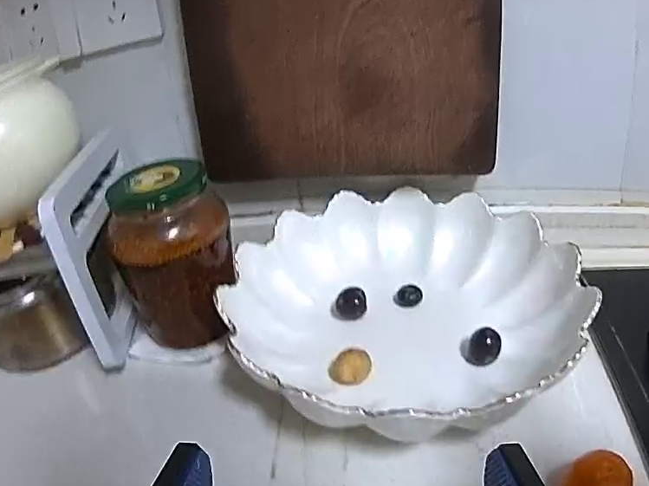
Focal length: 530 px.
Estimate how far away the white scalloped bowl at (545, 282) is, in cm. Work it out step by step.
Actual size ≈ 26.9 cm
Edge pixels: (216, 302), (589, 328)
Size in the image = √((589 − 216)² + (328 − 302)²) = 374 px
Depth = focal length × actual size / size in the image = 530 × 26.9 / 374 = 38.1 cm
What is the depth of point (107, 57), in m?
0.428
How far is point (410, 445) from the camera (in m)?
0.352
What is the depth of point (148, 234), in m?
0.374
